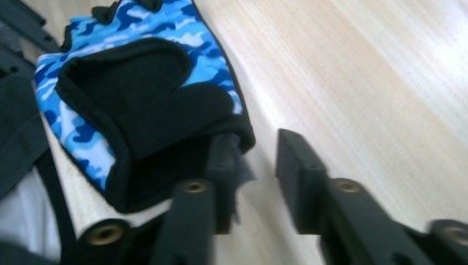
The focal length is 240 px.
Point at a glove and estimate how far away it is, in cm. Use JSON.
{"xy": [138, 94], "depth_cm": 11.4}
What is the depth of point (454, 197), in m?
0.115
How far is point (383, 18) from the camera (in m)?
0.152
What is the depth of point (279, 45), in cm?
14.8
